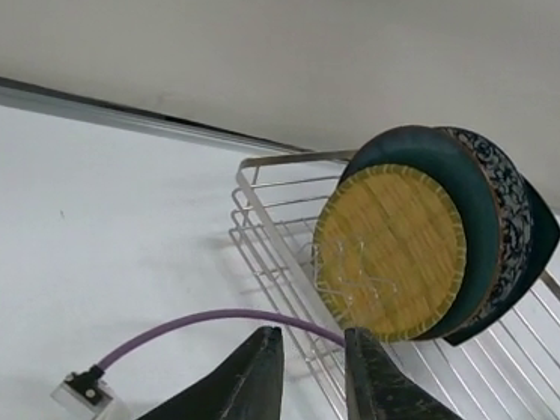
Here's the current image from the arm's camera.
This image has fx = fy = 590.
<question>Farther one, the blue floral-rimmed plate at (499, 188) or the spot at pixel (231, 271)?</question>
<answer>The spot at pixel (231, 271)</answer>
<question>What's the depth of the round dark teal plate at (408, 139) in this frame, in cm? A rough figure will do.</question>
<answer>57 centimetres</answer>
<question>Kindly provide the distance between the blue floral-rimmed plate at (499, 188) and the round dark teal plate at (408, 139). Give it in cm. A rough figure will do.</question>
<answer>10 centimetres</answer>
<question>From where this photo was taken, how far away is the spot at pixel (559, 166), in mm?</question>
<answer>956 millimetres</answer>
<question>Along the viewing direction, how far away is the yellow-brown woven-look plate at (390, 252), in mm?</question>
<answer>584 millimetres</answer>
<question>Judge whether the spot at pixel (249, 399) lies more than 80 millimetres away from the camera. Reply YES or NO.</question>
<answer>YES</answer>
